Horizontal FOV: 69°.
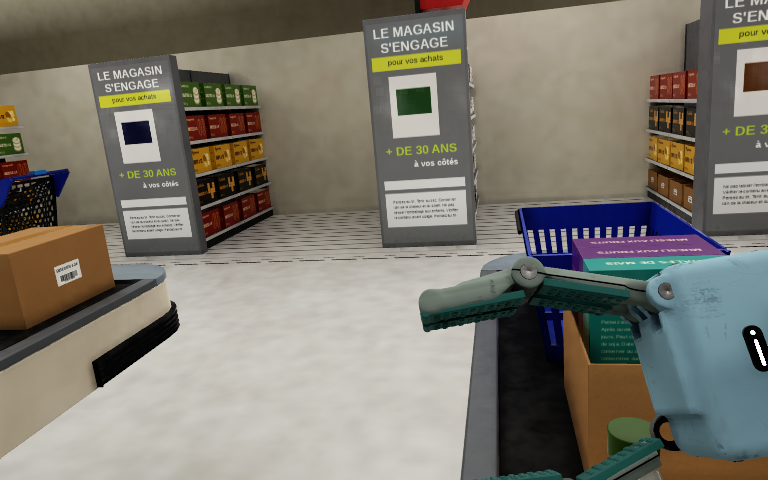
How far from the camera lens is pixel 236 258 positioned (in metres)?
5.80

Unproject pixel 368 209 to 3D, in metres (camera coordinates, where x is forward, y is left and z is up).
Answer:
(7.934, 0.221, 0.435)

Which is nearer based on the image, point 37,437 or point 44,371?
point 44,371

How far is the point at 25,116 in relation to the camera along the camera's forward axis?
864.6cm

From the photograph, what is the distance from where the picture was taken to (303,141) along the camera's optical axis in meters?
7.88

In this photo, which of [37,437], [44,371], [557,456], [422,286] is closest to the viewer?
[557,456]

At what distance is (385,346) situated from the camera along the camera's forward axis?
3323 mm

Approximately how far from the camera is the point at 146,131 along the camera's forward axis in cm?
588.5

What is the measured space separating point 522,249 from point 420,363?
2452 millimetres

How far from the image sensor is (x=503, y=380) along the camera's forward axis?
103.9 cm

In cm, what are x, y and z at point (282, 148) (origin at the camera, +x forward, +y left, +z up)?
(796.4, 145.2, 130.9)

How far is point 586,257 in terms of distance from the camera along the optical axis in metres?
0.82

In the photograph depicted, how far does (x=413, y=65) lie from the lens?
519.8 centimetres

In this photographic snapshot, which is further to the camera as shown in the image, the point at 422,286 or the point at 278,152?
the point at 278,152

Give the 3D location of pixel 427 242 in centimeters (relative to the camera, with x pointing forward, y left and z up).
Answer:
(558.3, -43.6, -2.5)

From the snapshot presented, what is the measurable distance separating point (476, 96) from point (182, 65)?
4.19 metres

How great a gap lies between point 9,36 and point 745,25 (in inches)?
777.14

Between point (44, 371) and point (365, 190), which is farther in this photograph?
point (365, 190)

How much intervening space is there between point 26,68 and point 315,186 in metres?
14.51

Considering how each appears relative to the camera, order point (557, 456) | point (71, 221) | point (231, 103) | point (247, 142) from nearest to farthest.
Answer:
point (557, 456) < point (231, 103) < point (247, 142) < point (71, 221)

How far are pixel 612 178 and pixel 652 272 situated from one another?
7.01 meters

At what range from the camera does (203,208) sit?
624.3 centimetres

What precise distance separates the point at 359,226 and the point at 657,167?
385.1 centimetres
